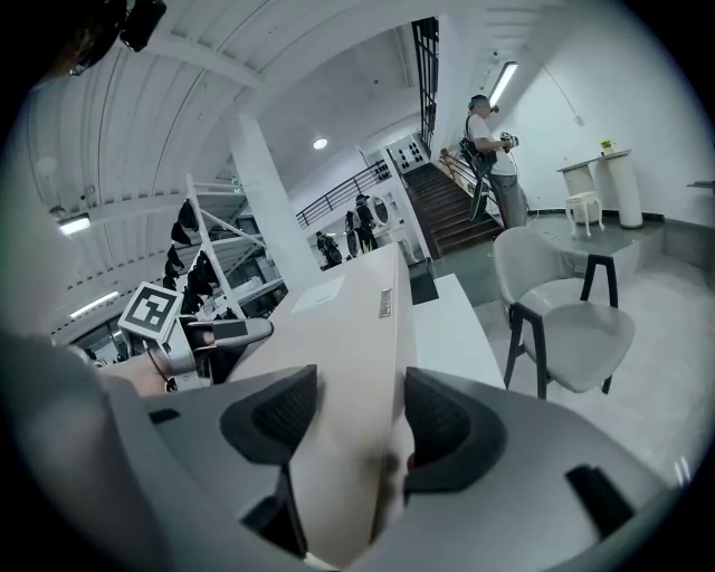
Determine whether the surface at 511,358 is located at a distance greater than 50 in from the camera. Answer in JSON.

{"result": false}

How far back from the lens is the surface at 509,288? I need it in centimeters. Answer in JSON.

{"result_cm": 51.8}

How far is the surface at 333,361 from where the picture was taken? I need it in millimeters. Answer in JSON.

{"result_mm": 112}

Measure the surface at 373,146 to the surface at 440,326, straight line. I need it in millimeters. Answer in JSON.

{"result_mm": 8295}

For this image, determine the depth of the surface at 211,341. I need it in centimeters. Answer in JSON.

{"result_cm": 16.2}

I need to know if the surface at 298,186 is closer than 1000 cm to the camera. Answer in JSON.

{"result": true}

